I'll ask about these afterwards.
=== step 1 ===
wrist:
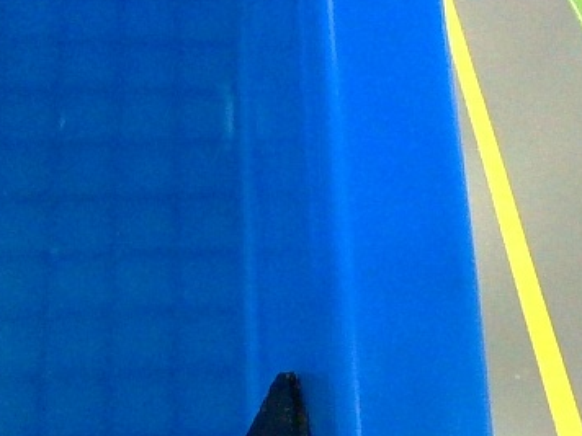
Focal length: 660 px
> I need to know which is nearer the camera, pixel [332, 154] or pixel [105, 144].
pixel [332, 154]
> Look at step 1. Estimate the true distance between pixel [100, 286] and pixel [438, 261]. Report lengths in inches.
6.8
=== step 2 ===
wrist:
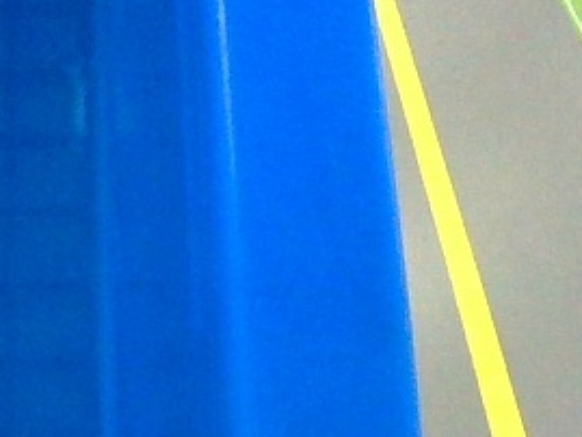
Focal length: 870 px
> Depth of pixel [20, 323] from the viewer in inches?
8.6
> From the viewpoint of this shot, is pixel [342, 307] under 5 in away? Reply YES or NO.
YES
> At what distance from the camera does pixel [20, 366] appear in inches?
8.4
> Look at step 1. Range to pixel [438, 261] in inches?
2.8
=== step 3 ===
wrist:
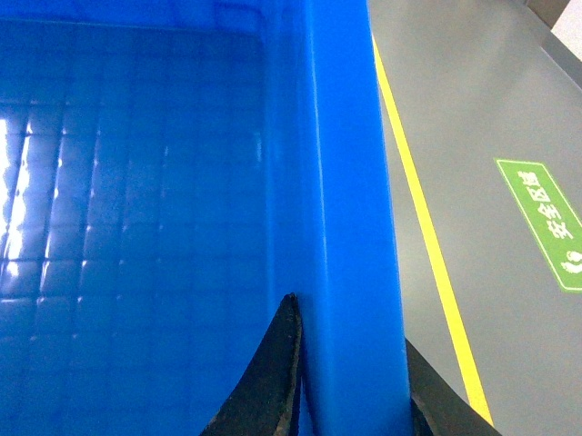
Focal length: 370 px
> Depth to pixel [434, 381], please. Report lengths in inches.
2.6
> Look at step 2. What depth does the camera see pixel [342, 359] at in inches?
2.8
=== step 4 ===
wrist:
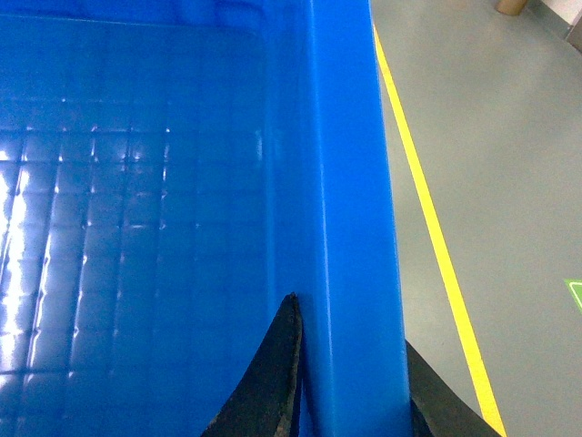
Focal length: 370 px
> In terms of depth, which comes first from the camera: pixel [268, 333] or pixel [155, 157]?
pixel [268, 333]
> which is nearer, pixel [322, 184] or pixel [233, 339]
pixel [322, 184]
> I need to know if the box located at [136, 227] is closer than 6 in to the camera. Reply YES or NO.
NO
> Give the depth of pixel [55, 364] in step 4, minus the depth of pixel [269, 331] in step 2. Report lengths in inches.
5.0
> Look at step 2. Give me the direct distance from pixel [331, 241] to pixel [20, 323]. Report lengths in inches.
6.4
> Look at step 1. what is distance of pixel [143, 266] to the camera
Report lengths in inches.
8.9
